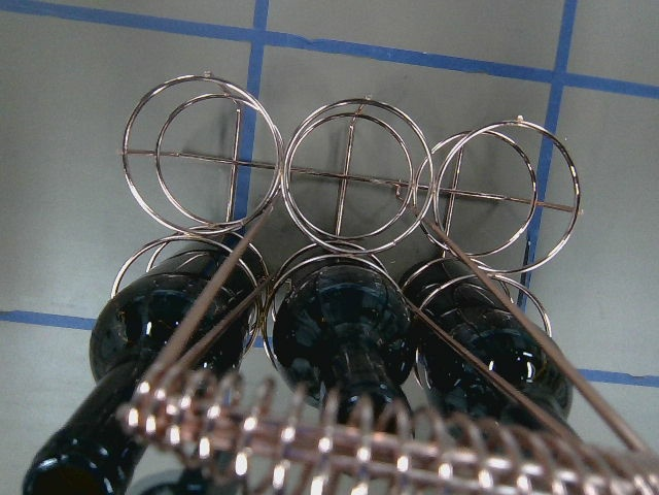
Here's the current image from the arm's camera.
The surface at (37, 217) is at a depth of 14.7 inches.
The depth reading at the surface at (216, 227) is 14.0 inches.
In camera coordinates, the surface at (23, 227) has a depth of 14.7 inches.
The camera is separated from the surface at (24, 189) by 14.6 inches.
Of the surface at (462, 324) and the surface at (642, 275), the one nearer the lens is the surface at (462, 324).
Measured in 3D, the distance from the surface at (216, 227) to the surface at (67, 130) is 5.5 inches.
